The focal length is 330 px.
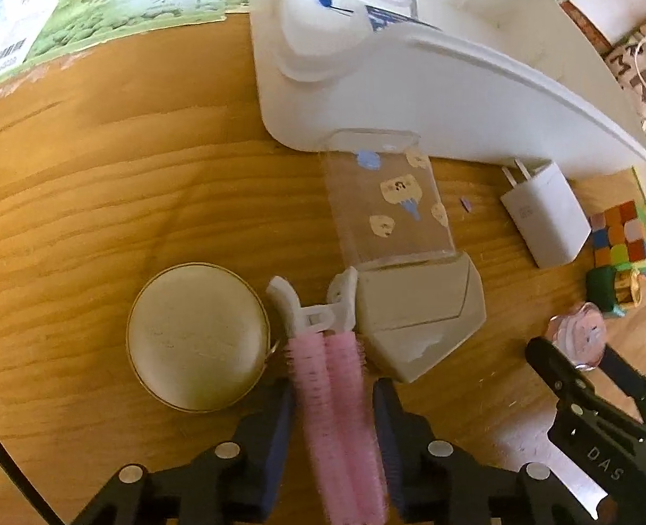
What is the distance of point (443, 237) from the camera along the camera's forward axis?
0.128 metres

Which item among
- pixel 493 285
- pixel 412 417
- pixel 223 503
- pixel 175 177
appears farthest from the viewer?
pixel 493 285

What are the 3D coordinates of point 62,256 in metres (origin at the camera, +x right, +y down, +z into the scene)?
(-0.114, -0.007, 0.109)

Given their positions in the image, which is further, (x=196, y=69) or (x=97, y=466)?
(x=196, y=69)

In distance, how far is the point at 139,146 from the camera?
0.430ft

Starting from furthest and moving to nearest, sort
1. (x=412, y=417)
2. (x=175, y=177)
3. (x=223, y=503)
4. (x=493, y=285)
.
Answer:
(x=493, y=285) > (x=175, y=177) > (x=412, y=417) > (x=223, y=503)

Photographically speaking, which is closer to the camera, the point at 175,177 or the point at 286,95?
the point at 286,95

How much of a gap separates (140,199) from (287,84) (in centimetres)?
7.9

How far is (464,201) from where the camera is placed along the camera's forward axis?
17.3 centimetres

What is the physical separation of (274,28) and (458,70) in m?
0.062

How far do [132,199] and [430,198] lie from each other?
12.8 cm

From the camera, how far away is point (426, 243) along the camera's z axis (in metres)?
0.125

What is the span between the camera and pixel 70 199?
116 mm

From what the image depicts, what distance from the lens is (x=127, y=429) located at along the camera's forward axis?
100 mm

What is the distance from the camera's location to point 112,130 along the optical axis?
5.08 inches

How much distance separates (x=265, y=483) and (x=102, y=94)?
0.195m

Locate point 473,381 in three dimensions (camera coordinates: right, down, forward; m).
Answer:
(0.078, 0.060, 0.147)

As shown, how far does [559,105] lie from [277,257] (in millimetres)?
149

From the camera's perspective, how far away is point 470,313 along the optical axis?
126 mm

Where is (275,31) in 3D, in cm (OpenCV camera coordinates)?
(-1.5, -7.3, 8.3)

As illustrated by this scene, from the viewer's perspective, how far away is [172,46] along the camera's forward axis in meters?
0.150

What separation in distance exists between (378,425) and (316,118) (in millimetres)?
113

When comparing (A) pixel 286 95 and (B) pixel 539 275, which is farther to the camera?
(B) pixel 539 275
